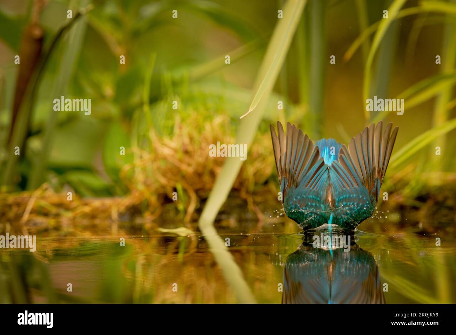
Input: What depth does the camera see the diving bird at (331, 175) at in cm? Answer in a sentence.
Output: Its depth is about 43.9 cm.
Input: How far away does point (329, 177) sit from the point where this was shot in cm? Tell me briefly.
Output: Around 43.9 cm.
Input: What's the distance to point (333, 169) from the camera position in cm? Tell me briefly.
Output: Roughly 44.0 cm from the viewpoint.
Input: Looking at this photo, what's the depth of point (311, 175) in cm? Answer in a sentence.
Output: I'd say 43.8 cm.
Input: Point (311, 175) is how far from the diving bird at (331, 175) in cm? Tell me briefly.
Output: Roughly 1.3 cm in a straight line.
Input: Estimate how far point (342, 215) lies from point (329, 177) in the physical scene. (in cm) Answer in a sentence.
Output: My estimate is 2.6 cm.
Input: From the camera, how far is point (342, 215) in cm? Tell me briefly.
Output: Roughly 44.2 cm from the viewpoint.
